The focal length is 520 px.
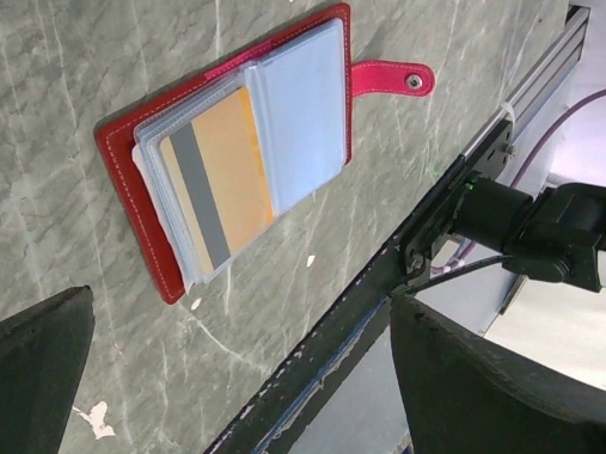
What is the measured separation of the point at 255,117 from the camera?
25.5cm

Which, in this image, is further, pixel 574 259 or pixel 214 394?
pixel 574 259

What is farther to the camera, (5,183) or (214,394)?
(214,394)

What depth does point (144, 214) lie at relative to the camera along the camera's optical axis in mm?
231

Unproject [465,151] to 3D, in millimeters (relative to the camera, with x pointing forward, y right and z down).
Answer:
(526, 159, -75)

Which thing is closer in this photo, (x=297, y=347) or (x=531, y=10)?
(x=297, y=347)

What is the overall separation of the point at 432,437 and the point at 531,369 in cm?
3.1

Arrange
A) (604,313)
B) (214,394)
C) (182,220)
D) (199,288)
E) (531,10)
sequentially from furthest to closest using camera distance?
(604,313) → (531,10) → (214,394) → (199,288) → (182,220)

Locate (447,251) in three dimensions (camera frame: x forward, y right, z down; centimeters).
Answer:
(56.0, 15.2, 2.6)

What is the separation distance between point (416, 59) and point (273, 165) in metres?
0.16

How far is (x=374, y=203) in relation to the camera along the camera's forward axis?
41.9cm

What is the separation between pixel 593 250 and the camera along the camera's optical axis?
426mm

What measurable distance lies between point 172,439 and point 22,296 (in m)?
0.18

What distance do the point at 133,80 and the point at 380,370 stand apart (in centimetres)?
47.9

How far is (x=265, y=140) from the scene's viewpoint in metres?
0.27

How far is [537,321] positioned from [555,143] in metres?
0.43

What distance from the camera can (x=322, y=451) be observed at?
563mm

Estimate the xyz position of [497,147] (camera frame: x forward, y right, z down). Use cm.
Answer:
(56.2, 20.3, -8.3)

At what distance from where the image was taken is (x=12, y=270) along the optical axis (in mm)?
199

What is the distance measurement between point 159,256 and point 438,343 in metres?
0.17

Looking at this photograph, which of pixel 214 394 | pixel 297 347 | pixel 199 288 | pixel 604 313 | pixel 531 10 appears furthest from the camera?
pixel 604 313

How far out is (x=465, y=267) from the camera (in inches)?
20.05

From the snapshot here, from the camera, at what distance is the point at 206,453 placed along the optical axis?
1.257 feet
